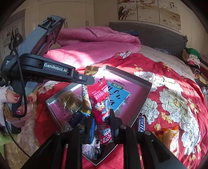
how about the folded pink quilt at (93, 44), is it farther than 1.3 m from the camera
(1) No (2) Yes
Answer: (1)
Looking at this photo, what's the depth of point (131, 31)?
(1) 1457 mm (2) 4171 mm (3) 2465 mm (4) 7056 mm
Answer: (1)
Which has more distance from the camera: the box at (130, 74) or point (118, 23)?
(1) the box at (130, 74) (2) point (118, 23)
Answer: (2)
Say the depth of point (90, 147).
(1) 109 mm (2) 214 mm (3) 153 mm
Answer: (1)
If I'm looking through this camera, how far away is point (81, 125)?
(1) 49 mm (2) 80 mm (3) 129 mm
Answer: (2)
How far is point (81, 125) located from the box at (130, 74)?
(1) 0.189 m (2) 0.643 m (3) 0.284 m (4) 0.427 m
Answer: (3)
